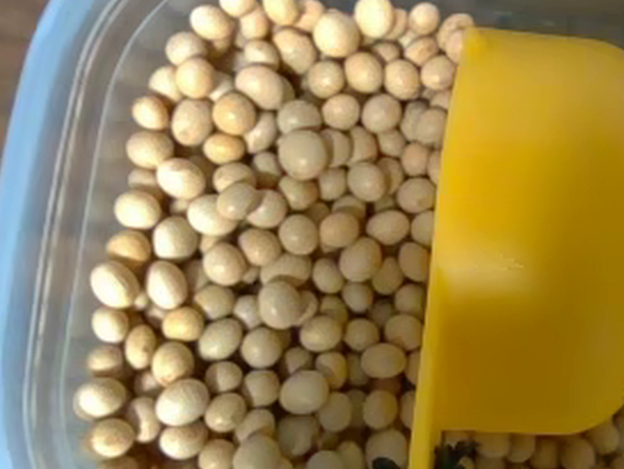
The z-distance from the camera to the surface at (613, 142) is 0.094 m.
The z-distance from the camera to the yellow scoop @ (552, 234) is 0.093 m.
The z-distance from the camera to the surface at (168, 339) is 0.116 m.
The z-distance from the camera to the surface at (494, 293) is 0.093 m.
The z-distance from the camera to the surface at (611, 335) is 0.095 m.
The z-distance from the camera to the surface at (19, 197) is 0.103 m.
